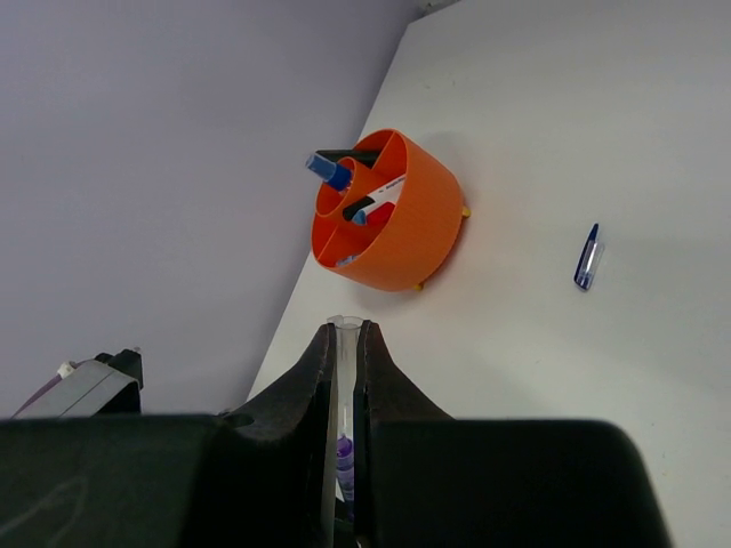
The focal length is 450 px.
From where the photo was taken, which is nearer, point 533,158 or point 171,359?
point 533,158

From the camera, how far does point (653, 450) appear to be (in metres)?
0.253

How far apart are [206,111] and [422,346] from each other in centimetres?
43.0

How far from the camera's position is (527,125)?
424 mm

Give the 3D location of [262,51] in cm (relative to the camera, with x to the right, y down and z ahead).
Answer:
(-14.6, -31.3, 62.2)

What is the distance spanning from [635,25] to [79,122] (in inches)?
23.19

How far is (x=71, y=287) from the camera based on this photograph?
1.851 ft

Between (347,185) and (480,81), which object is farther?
(480,81)

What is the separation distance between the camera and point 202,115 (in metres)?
0.601

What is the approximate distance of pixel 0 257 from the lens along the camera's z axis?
0.521 metres

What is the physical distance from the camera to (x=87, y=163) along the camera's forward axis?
0.546 m

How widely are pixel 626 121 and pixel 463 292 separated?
0.187 m

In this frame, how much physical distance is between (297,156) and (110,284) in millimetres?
314

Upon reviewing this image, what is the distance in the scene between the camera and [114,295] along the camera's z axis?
0.592m

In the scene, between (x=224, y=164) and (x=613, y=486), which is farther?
(x=224, y=164)

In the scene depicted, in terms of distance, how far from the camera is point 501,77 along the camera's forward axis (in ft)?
1.571

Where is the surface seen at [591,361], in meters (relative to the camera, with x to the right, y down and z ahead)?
(0.149, 0.056, 0.299)

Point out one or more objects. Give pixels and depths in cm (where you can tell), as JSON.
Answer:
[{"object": "black marker", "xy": [348, 154]}, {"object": "clear pen cap", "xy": [344, 333]}, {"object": "blue-capped marker", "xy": [329, 171], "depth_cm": 39.9}]
